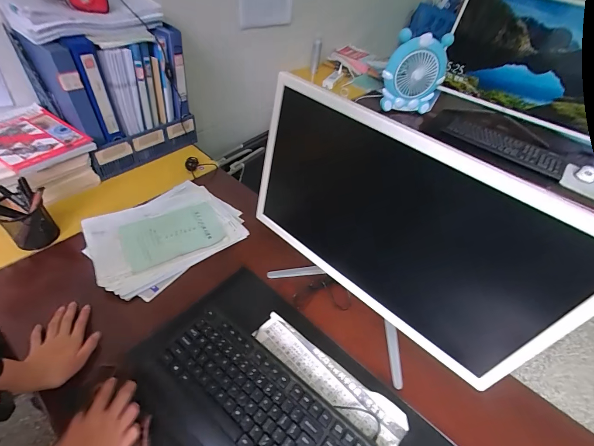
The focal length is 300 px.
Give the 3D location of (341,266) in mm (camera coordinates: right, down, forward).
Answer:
(85, 82, 568)

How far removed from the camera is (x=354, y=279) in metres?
0.56

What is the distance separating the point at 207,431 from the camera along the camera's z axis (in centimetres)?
45.4

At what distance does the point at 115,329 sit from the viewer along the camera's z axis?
2.417 feet

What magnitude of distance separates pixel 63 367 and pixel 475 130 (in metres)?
1.56

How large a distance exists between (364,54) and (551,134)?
1091 millimetres

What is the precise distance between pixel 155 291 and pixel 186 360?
171mm

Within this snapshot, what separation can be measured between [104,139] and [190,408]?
0.68 metres

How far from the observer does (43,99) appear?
76.7 centimetres

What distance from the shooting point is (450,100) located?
5.001 ft

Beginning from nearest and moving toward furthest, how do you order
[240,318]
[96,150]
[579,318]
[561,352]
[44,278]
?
[579,318]
[240,318]
[96,150]
[44,278]
[561,352]

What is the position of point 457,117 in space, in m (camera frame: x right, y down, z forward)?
(0.727, -0.476, 1.361)

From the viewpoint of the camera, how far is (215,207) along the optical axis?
79.1cm

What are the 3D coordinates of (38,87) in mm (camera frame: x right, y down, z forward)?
(-656, -344, 763)

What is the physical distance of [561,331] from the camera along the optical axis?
0.36 m

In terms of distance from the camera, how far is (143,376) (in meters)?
0.50

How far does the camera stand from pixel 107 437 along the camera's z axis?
0.41 m

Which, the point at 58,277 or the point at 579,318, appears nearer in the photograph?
the point at 579,318

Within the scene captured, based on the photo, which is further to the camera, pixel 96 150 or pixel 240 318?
pixel 96 150

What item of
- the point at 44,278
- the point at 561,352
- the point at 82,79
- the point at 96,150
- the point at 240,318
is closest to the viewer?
the point at 240,318

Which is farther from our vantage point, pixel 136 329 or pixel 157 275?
pixel 136 329

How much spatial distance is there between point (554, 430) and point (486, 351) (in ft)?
0.86

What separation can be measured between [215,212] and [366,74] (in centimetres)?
132.8
